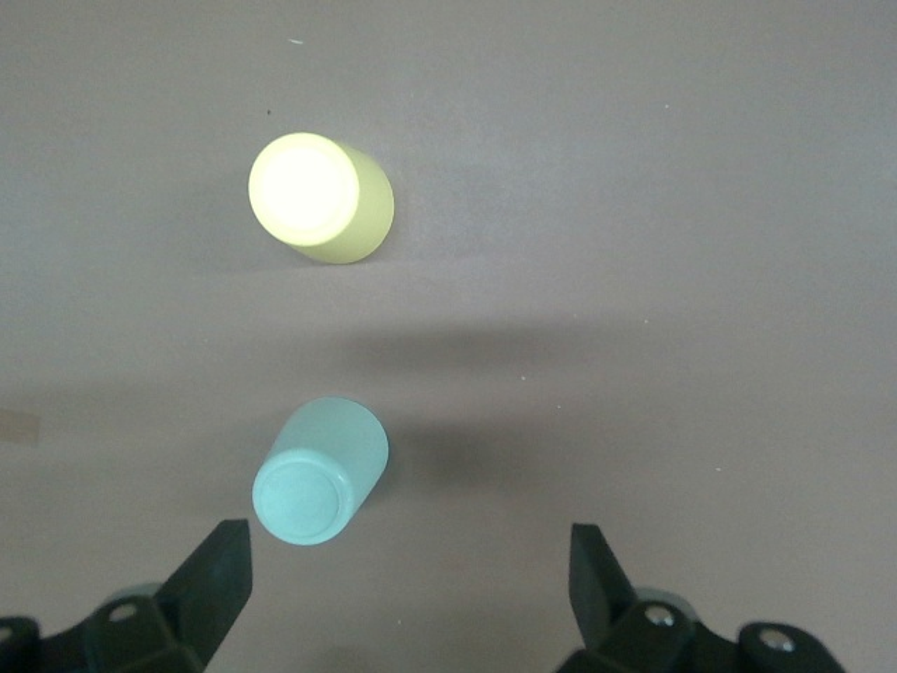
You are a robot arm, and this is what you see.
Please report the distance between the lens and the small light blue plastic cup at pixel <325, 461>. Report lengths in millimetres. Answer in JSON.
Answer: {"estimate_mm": 293}
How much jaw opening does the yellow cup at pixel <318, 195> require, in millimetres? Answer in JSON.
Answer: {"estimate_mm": 58}
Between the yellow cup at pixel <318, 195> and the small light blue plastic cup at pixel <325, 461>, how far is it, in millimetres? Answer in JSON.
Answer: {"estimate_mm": 140}
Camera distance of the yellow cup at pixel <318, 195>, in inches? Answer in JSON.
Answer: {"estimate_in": 10.7}
